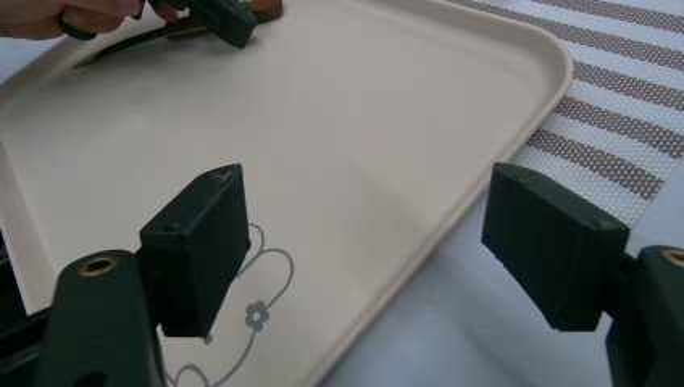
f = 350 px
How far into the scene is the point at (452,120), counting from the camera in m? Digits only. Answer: 0.169
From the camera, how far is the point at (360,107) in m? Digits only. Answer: 0.189
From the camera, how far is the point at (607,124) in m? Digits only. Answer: 0.150
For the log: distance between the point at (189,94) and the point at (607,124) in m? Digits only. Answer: 0.240
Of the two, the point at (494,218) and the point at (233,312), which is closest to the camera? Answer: point at (494,218)
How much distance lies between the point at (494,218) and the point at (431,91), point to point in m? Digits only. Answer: 0.101
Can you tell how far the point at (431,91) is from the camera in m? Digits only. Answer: 0.181
